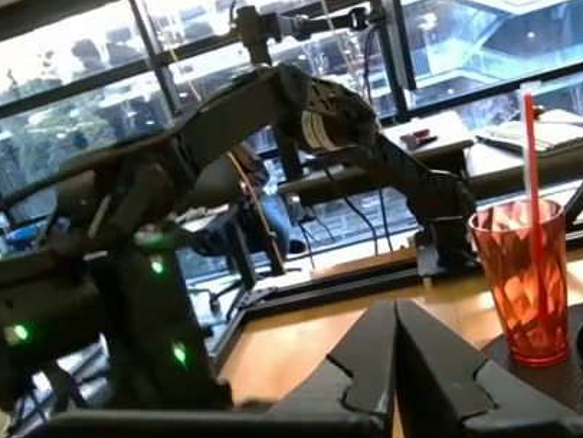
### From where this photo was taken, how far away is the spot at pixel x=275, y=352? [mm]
671 mm

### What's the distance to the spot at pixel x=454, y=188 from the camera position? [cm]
65.8 cm

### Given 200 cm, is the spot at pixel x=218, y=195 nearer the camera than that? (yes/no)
no

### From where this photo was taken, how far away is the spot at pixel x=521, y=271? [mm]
431 mm

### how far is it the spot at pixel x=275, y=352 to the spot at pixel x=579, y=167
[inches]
27.5 in

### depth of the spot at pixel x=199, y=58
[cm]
342.3 cm

